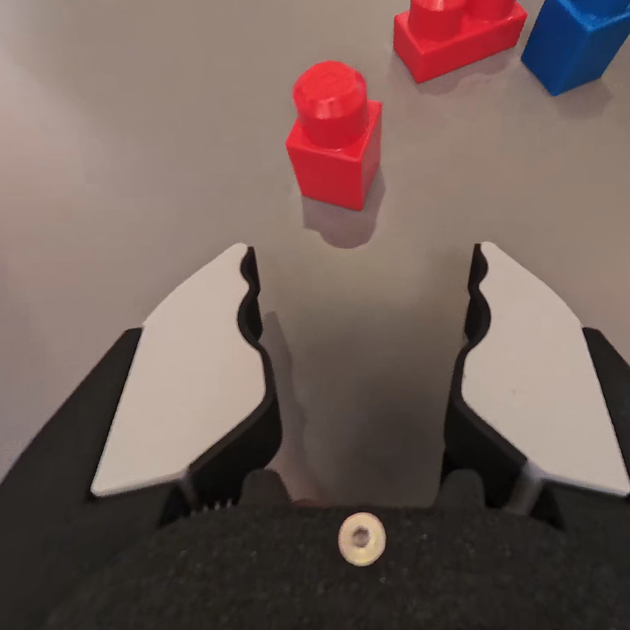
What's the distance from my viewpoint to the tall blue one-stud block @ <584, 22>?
139 mm.
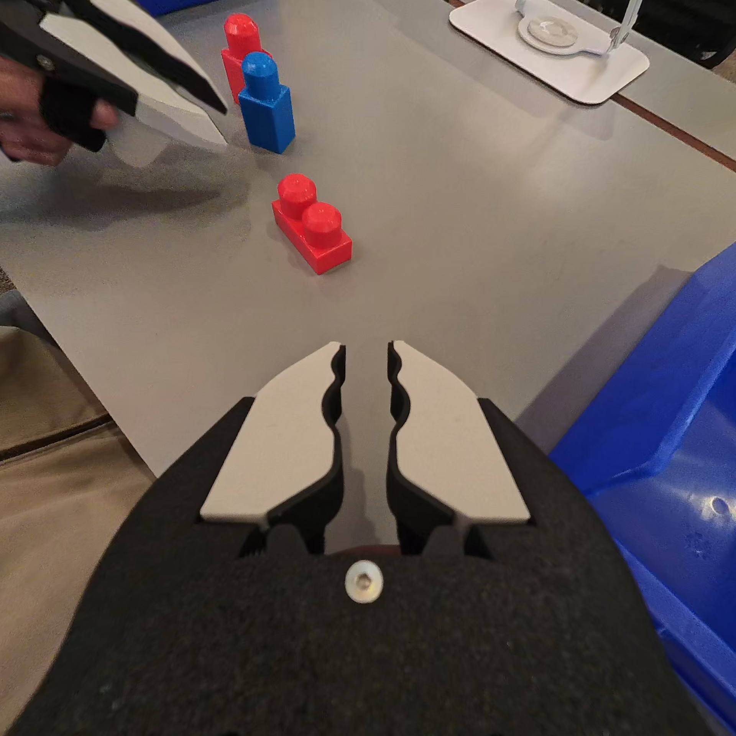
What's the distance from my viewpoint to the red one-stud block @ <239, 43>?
252 mm.
